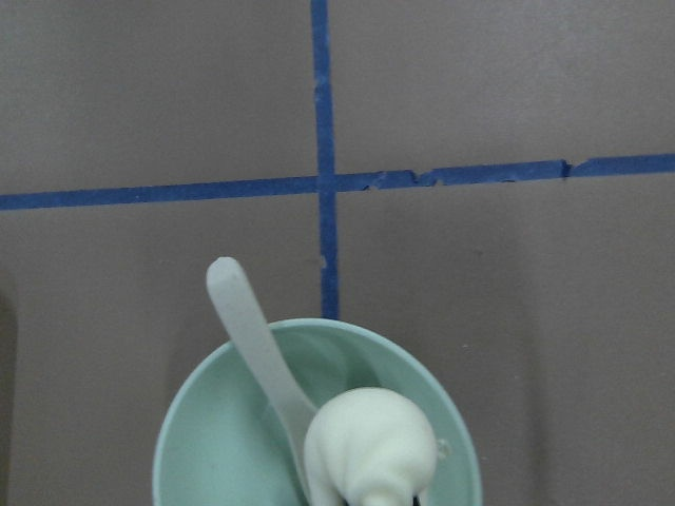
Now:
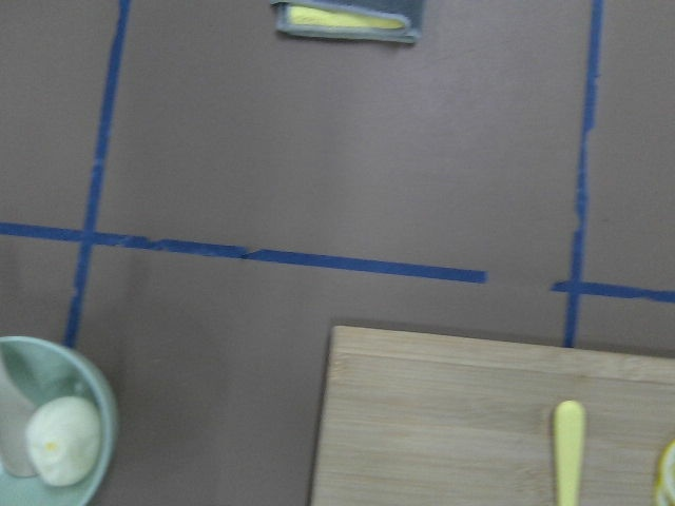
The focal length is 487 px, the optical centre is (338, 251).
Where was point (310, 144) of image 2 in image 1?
out of view
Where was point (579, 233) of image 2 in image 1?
out of view
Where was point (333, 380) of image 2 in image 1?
out of view
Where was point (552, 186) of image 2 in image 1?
out of view
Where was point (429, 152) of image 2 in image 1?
out of view
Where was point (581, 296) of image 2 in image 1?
out of view
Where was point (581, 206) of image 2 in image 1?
out of view
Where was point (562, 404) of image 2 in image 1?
out of view
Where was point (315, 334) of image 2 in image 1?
out of view
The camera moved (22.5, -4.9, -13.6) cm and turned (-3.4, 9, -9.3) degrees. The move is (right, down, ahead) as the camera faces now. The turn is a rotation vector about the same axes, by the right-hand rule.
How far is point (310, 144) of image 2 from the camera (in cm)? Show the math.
Same point in image 1: out of view, so can't triangulate
Estimated depth ~ 41.2 cm
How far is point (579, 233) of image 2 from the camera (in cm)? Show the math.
Same point in image 1: out of view, so can't triangulate
Estimated depth ~ 41.1 cm
